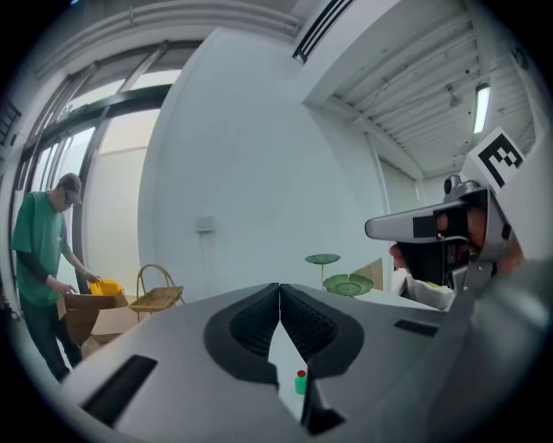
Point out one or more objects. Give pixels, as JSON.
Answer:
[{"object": "bottle", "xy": [300, 383]}]

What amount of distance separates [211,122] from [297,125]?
0.693 metres

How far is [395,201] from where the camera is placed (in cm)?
212.5

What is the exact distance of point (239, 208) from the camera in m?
0.724

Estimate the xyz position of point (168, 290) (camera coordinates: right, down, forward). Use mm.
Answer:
(-453, 291, 401)

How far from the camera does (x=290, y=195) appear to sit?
86.6 centimetres

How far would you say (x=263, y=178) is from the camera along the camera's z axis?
0.798m

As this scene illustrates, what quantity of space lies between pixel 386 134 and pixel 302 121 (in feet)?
6.673

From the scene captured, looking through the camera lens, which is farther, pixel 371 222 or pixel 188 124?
pixel 188 124

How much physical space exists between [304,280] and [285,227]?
0.392 metres

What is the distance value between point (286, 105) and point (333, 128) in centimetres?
58.4

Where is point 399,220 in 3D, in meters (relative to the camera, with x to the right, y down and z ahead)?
(0.120, 0.001, 0.102)

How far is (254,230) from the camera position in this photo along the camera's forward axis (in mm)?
744

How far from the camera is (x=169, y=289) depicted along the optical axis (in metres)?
0.411

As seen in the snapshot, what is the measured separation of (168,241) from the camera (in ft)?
1.815

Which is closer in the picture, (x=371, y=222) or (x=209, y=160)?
(x=371, y=222)

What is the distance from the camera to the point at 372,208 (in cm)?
130.0

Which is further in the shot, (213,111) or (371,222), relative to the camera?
(213,111)
